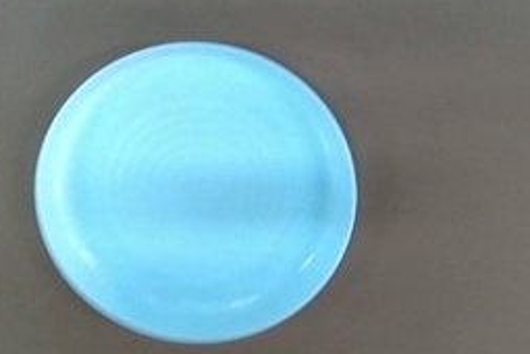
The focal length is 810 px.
Operator: Tell me if the light-blue plate would slide into a 40 centimetres opening without touching the sides.
Robot: Yes.
